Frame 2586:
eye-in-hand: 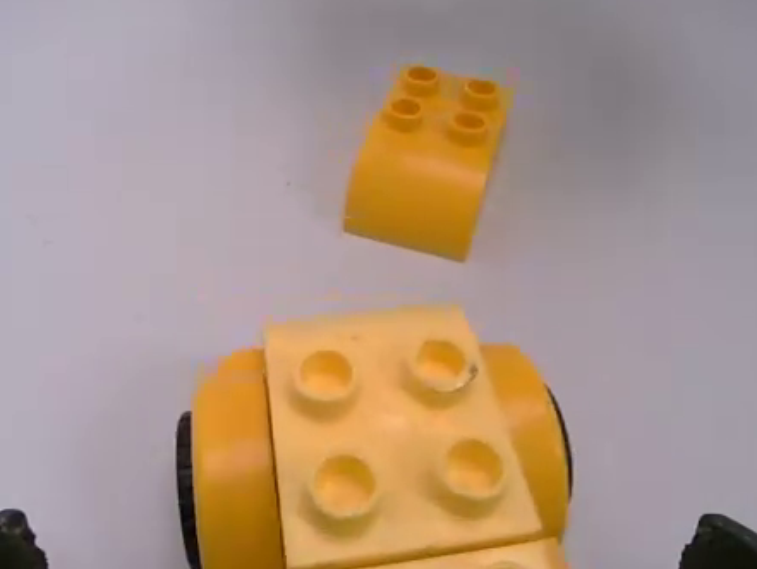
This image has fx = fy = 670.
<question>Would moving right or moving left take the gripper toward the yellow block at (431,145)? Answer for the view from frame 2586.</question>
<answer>right</answer>
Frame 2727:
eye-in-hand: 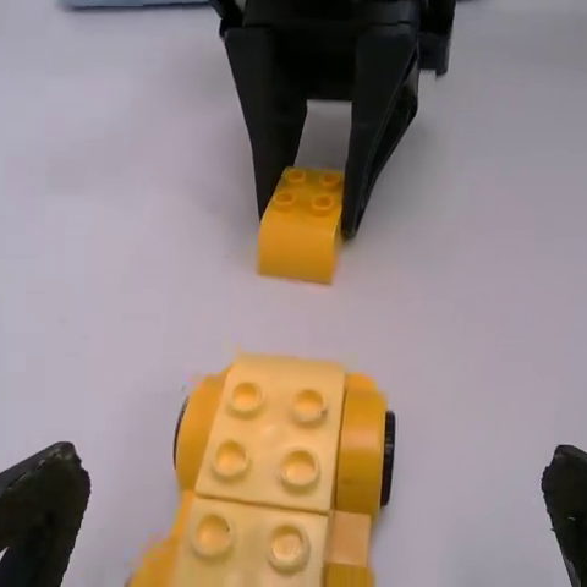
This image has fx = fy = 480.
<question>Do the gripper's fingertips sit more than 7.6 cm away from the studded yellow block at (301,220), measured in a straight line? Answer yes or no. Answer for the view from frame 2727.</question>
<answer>Yes</answer>
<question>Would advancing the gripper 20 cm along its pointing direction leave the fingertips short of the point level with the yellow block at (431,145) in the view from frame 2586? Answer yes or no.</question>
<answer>No</answer>
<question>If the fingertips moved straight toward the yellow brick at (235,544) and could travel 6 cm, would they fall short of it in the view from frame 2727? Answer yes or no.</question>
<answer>No</answer>
